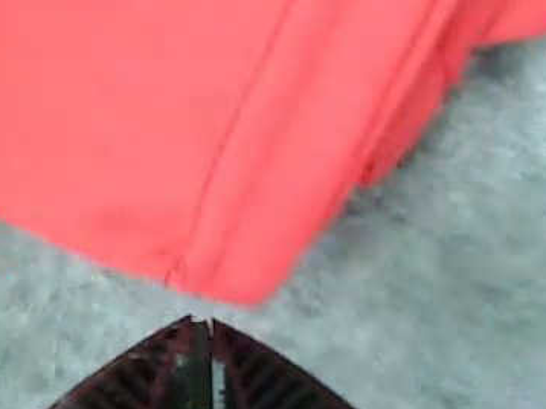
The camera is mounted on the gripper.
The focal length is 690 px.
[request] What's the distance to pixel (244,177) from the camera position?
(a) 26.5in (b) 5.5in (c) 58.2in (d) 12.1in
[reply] (b) 5.5in
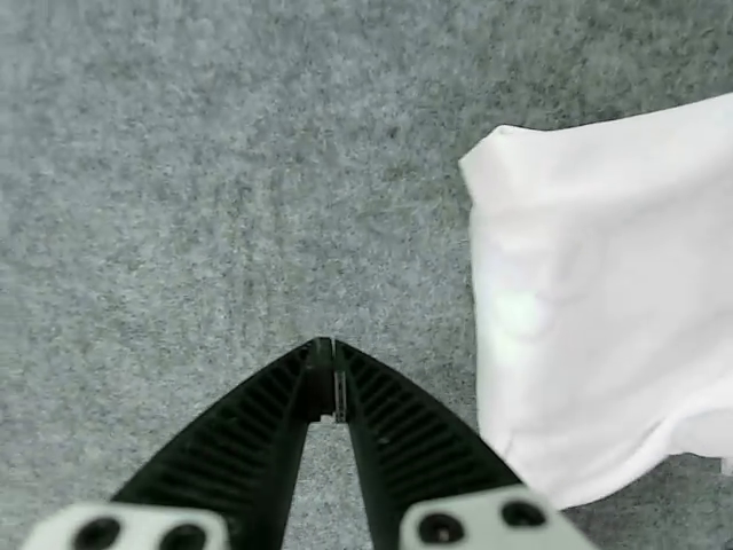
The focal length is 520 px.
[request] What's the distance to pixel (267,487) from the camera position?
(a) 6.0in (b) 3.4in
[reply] (b) 3.4in
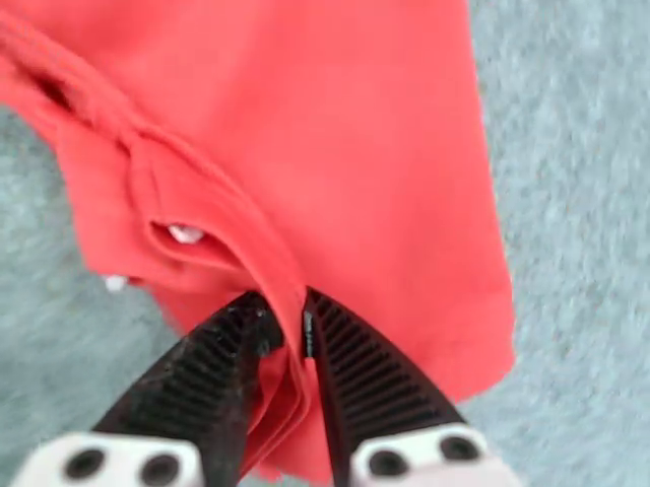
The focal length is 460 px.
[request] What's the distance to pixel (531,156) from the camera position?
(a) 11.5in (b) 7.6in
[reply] (b) 7.6in
